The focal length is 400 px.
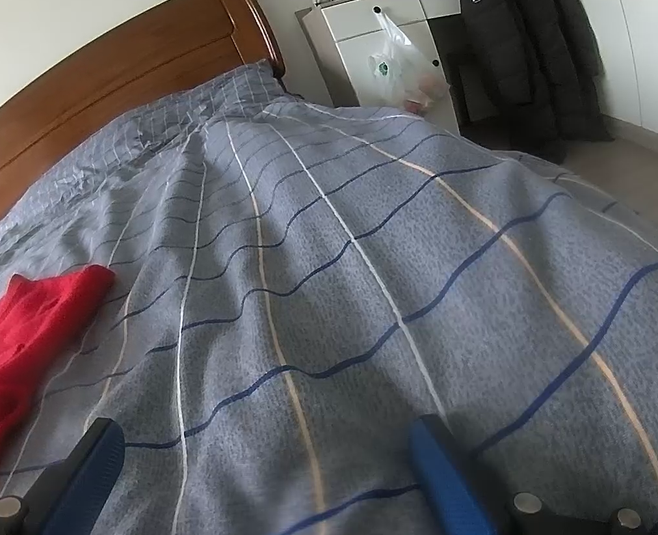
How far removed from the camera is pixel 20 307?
0.967 feet

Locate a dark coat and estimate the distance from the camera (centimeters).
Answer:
(524, 54), 135.6 centimeters

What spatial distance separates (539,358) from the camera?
4.52 inches

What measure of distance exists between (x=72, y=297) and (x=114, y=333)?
0.219ft

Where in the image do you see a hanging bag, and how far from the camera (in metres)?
(394, 62), 1.452 metres

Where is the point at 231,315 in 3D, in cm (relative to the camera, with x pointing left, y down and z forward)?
(4.6, 2.2, 18.5)

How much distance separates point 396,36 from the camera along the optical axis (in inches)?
56.13

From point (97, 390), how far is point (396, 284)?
15.6 cm

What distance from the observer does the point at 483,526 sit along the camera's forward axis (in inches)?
2.54

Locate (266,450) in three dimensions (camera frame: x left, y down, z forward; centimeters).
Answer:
(1.8, 5.6, 11.4)

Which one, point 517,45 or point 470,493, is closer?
point 470,493

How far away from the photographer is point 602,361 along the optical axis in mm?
105

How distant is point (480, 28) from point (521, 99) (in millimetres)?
334

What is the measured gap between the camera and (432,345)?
0.135m

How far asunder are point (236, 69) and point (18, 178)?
1.258 m

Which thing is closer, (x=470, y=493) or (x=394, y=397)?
(x=470, y=493)

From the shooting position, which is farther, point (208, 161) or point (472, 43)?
point (472, 43)

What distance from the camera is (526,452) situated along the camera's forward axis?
0.313 feet

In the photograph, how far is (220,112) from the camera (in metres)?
1.215
